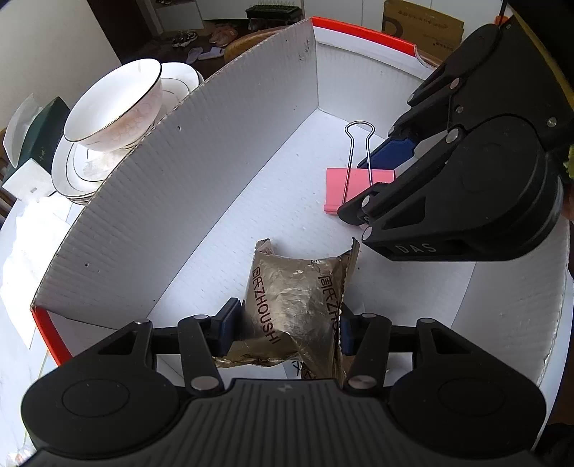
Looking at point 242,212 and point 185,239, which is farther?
point 242,212

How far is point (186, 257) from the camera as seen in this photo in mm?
202

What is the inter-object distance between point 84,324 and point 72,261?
47mm

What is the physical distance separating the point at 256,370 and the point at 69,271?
0.13 m

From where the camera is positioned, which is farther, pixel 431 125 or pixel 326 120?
pixel 326 120

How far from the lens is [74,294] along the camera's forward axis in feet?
0.39

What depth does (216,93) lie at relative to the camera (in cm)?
14.3

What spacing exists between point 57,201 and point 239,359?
0.33 meters

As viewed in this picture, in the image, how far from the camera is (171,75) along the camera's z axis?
0.26 meters

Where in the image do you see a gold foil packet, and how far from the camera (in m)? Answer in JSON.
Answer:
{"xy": [294, 305], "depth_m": 0.122}

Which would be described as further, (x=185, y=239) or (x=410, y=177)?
(x=185, y=239)

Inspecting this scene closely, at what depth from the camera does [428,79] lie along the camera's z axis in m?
0.12

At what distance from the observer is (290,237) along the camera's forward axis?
20.5cm

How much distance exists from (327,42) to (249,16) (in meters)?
1.89

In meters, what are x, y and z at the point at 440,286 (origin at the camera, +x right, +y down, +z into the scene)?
(0.119, 0.036, 0.176)

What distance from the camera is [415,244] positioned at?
0.283 feet

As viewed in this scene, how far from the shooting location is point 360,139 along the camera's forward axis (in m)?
0.24

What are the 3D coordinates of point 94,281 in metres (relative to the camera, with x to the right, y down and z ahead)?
(-0.112, 0.025, 0.129)
